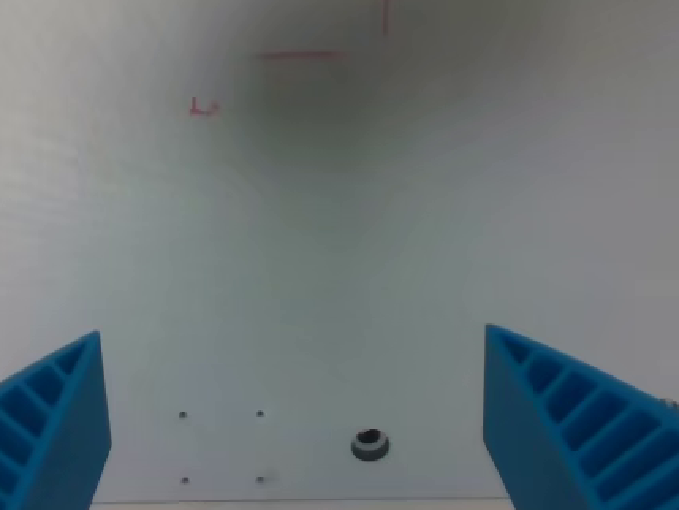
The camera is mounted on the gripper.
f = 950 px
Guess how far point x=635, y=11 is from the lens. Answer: about 39.5cm
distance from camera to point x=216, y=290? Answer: about 42.8cm
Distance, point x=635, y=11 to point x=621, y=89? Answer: about 3.1cm
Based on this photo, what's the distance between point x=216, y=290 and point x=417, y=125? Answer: about 11.5cm
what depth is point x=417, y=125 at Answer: about 40.6cm
